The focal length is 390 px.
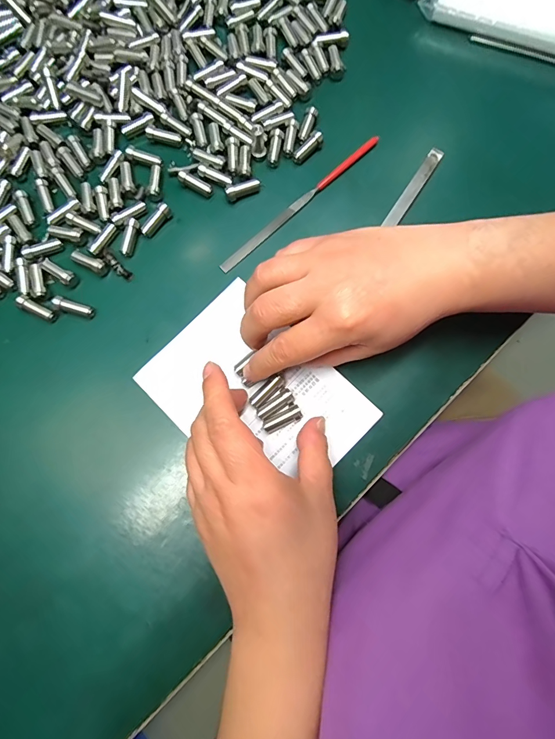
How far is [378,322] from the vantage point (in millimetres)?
204

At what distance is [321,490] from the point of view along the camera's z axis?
22.0 centimetres

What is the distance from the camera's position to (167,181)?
0.300 metres

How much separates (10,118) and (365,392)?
348mm

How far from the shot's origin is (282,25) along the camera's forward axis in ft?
1.058

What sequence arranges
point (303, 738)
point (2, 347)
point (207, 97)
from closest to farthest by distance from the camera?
point (303, 738) < point (2, 347) < point (207, 97)

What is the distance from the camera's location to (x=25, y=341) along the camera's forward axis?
0.924ft

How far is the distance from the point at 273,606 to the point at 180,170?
299 millimetres

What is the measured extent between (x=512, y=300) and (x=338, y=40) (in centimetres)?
26.7

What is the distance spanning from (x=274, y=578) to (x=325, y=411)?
0.110 metres

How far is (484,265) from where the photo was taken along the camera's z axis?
0.210 metres

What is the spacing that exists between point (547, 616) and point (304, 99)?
1.212 ft

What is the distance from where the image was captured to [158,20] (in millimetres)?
324

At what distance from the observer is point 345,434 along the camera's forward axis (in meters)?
0.259

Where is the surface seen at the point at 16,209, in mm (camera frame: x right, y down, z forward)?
(-197, -121, 290)

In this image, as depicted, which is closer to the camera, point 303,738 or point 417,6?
point 303,738

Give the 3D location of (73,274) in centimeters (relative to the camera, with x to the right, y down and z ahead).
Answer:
(-14.8, -6.9, 28.0)

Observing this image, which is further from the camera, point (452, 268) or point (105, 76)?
point (105, 76)

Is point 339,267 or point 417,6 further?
point 417,6

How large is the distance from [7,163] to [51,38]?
0.119 meters

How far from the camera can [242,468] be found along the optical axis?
195 mm

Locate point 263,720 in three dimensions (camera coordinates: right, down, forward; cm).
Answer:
(-0.7, 17.9, 19.6)

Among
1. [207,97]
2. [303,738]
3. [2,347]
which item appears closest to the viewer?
[303,738]
